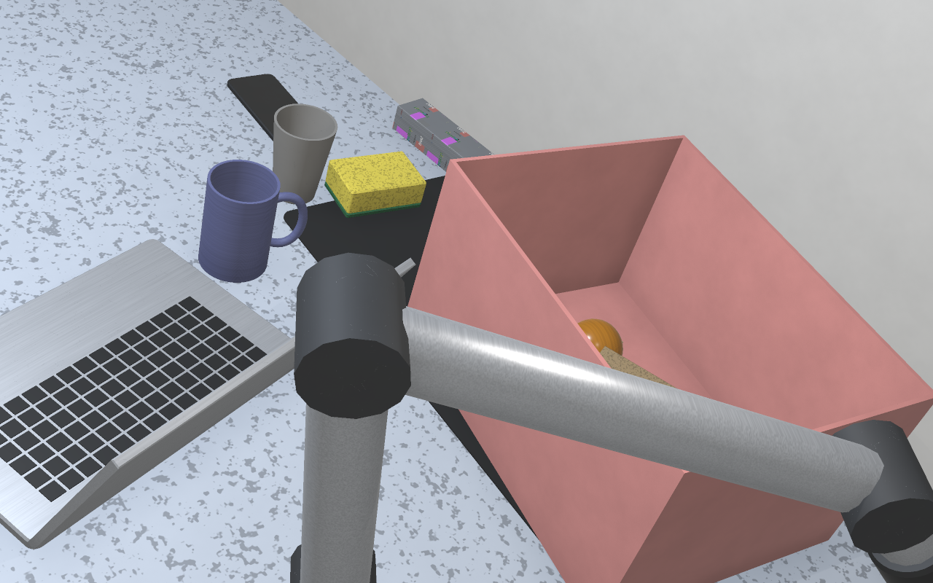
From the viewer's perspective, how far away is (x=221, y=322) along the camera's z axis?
3.715 feet

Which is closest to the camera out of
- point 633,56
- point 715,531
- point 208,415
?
point 208,415

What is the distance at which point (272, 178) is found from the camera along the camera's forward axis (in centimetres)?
117.9

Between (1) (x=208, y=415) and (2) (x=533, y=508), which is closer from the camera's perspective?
(1) (x=208, y=415)

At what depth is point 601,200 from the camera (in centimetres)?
122.8

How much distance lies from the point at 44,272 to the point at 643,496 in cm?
65.6

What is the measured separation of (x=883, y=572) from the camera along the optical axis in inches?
32.07

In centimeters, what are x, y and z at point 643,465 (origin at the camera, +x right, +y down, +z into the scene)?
(14.2, 13.9, 88.3)

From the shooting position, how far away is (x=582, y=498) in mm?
967

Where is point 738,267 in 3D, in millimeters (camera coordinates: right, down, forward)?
(289, -25, 1177)

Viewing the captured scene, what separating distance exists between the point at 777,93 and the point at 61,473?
1.042 metres

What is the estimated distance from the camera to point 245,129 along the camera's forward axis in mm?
1413

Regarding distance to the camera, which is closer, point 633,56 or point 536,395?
point 536,395

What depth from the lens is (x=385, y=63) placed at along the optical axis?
2.091 metres

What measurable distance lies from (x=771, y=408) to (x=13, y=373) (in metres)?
0.755

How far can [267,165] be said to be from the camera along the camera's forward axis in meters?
1.369

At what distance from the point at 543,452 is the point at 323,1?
4.620 feet
